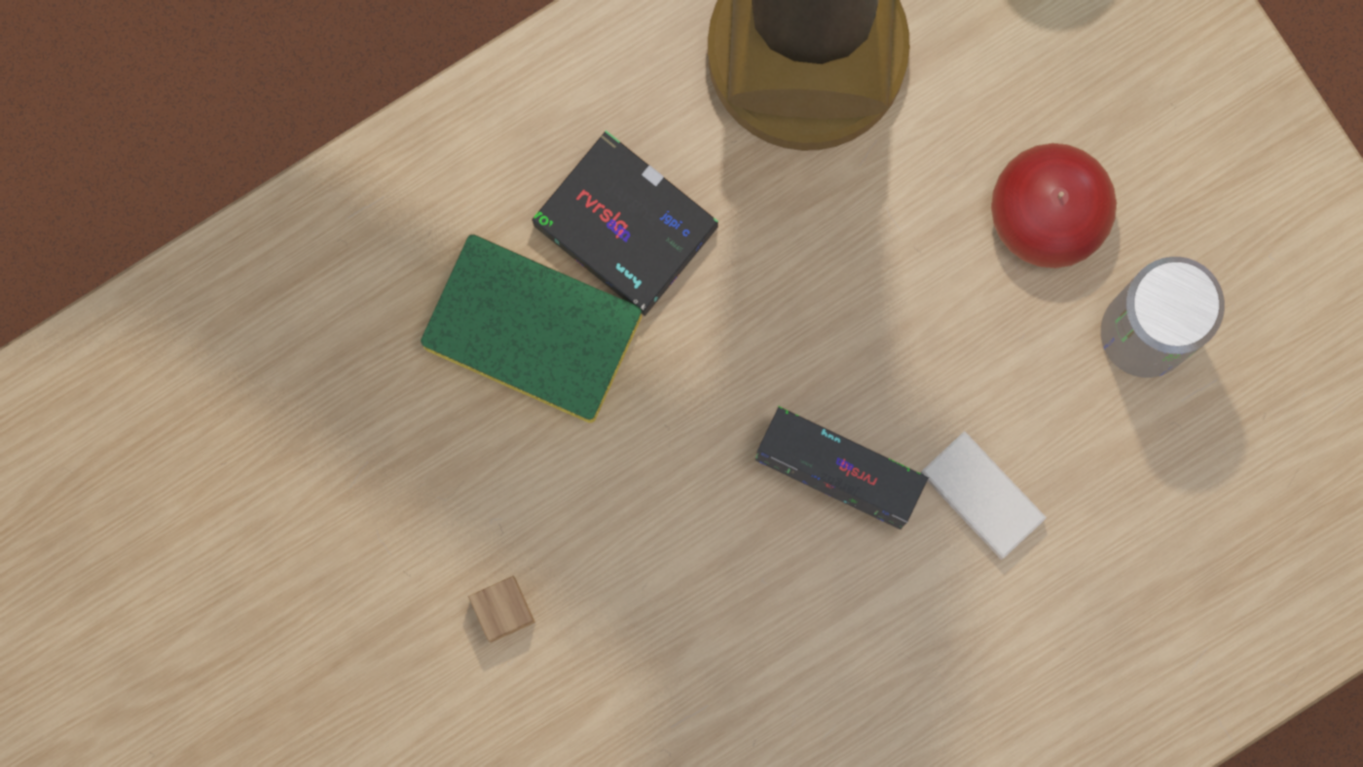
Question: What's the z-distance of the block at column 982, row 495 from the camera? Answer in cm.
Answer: 205 centimetres

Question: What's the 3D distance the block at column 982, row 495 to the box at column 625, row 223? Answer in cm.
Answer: 26 centimetres

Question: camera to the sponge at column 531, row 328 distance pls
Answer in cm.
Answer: 205 centimetres

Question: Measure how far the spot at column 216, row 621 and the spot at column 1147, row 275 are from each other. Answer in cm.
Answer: 56 centimetres

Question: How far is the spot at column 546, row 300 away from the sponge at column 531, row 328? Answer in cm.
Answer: 2 centimetres

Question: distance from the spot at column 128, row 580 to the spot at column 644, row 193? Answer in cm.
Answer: 37 centimetres

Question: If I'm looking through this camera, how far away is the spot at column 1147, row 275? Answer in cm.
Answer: 195 centimetres

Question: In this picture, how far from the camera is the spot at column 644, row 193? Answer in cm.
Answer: 206 centimetres

